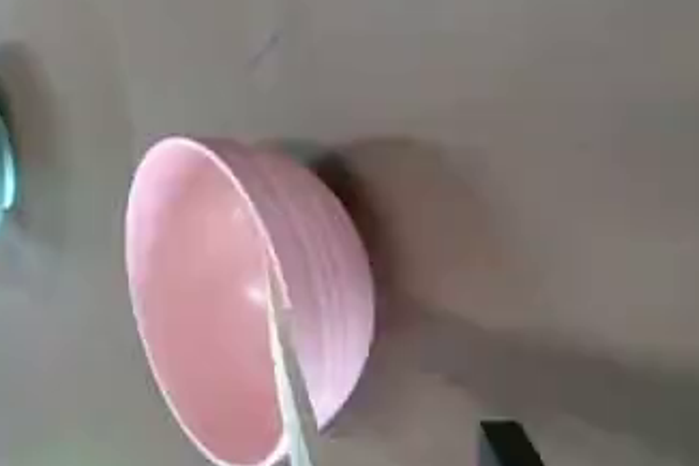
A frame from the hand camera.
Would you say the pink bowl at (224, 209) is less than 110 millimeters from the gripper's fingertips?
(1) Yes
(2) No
2
